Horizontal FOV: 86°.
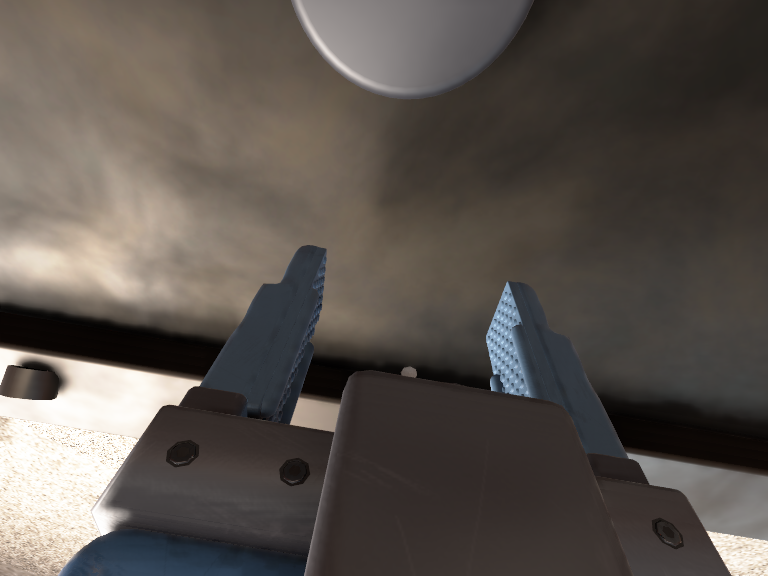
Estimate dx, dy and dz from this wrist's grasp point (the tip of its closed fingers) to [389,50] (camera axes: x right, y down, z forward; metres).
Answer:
(-0.009, -0.074, -0.035)

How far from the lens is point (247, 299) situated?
0.684ft

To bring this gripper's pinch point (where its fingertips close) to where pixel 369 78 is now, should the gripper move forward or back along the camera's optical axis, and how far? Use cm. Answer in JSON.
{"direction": "back", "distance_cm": 3.0}

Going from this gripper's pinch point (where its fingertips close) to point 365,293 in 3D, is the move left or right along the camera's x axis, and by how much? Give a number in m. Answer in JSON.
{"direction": "left", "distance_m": 0.019}

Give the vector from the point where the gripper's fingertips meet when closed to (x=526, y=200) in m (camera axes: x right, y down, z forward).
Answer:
(0.049, -0.039, 0.013)

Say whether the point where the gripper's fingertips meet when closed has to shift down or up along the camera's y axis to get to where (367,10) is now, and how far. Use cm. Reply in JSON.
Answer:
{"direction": "up", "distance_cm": 8.3}

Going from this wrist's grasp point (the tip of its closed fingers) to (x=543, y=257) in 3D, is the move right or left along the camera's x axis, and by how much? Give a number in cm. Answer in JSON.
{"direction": "right", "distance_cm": 6.2}

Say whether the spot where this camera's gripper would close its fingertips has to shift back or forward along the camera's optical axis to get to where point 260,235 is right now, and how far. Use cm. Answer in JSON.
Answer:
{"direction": "forward", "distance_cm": 3.1}

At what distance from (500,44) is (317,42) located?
0.180 feet

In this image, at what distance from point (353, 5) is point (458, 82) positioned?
38 millimetres

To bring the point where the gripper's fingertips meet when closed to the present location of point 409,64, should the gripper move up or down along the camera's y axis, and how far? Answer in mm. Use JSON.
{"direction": "up", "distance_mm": 71}

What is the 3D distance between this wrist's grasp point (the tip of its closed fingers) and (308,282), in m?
0.045

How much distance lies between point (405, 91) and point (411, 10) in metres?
0.021

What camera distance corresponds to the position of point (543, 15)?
137 millimetres

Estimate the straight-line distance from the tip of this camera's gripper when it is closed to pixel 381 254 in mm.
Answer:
38

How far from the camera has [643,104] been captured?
14.9 centimetres

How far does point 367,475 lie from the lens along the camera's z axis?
0.140 feet

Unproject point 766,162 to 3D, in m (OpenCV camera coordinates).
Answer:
(0.147, -0.048, 0.157)

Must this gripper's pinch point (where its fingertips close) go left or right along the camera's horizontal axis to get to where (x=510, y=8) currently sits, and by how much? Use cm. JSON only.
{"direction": "right", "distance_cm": 2.6}

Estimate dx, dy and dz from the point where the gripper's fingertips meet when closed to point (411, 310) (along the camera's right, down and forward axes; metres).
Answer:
(0.004, 0.009, 0.047)
